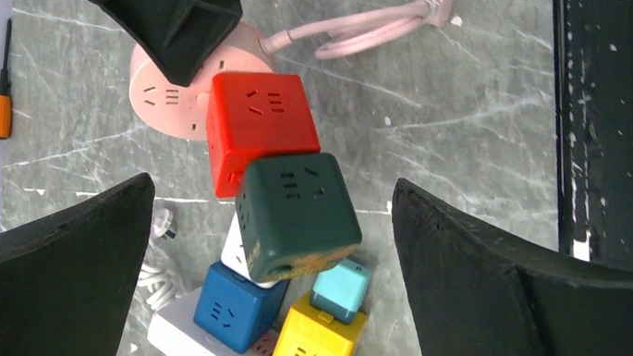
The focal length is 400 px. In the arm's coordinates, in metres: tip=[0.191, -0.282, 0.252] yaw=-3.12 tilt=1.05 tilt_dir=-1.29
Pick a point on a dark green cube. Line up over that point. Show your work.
Dark green cube: pixel (298, 213)
Spot straight below the gripper: (336, 182)
Offset right in the image ≈ -0.014 m
Offset up in the image ≈ -0.016 m
Image right, in the arm's axes = (cos(yaw), sin(yaw)) = (cos(-3.12), sin(-3.12)) = (-1.000, -0.022)
Image up, in the arm's axes = (-sin(yaw), cos(yaw)) = (0.022, -1.000)
Move = offset right × image right + offset up × image up = -0.014 × (-1.000, -0.022) + (-0.016) × (0.022, -1.000) = (0.014, 0.016) m
Goal = tip + move = (0.191, -0.282) + (0.014, 0.016) = (0.205, -0.266) m
Length of the move = √(0.014² + 0.016²) = 0.021 m
Already lined up (within 0.02 m)? 0.021 ≥ 0.02, so no
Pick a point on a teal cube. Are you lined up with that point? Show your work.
Teal cube: pixel (340, 287)
Spot straight below the gripper: (336, 182)
Offset right in the image ≈ -0.035 m
Offset up in the image ≈ -0.088 m
Image right, in the arm's axes = (cos(yaw), sin(yaw)) = (cos(-3.12), sin(-3.12)) = (-1.000, -0.022)
Image up, in the arm's axes = (-sin(yaw), cos(yaw)) = (0.022, -1.000)
Move = offset right × image right + offset up × image up = -0.035 × (-1.000, -0.022) + (-0.088) × (0.022, -1.000) = (0.033, 0.089) m
Goal = tip + move = (0.191, -0.282) + (0.033, 0.089) = (0.224, -0.193) m
Length of the move = √(0.033² + 0.089²) = 0.095 m
Lined up (within 0.02 m)? 0.095 ≥ 0.02, so no
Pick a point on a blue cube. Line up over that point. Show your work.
Blue cube: pixel (230, 313)
Spot straight below the gripper: (336, 182)
Offset right in the image ≈ -0.130 m
Offset up in the image ≈ -0.116 m
Image right, in the arm's axes = (cos(yaw), sin(yaw)) = (cos(-3.12), sin(-3.12)) = (-1.000, -0.022)
Image up, in the arm's axes = (-sin(yaw), cos(yaw)) = (0.022, -1.000)
Move = offset right × image right + offset up × image up = -0.130 × (-1.000, -0.022) + (-0.116) × (0.022, -1.000) = (0.127, 0.119) m
Goal = tip + move = (0.191, -0.282) + (0.127, 0.119) = (0.318, -0.163) m
Length of the move = √(0.127² + 0.119²) = 0.174 m
Already lined up (within 0.02 m)? 0.174 ≥ 0.02, so no
